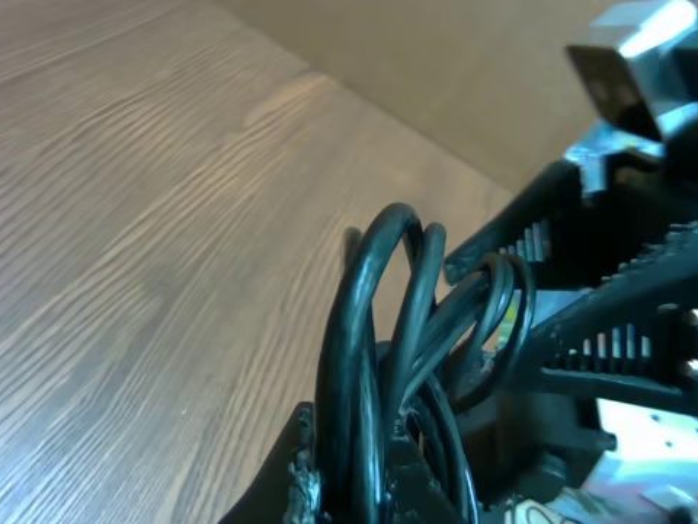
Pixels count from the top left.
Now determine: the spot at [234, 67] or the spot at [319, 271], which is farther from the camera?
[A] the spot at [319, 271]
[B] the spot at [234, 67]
[B]
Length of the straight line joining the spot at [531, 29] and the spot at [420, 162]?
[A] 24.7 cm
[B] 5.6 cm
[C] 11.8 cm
[A]
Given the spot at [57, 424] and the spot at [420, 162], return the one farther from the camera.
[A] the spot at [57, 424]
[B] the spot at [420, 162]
[B]
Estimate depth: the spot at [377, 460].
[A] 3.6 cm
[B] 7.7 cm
[B]
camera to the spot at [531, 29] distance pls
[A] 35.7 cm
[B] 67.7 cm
[B]
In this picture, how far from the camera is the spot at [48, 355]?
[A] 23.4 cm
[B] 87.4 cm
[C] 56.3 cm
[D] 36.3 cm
[D]
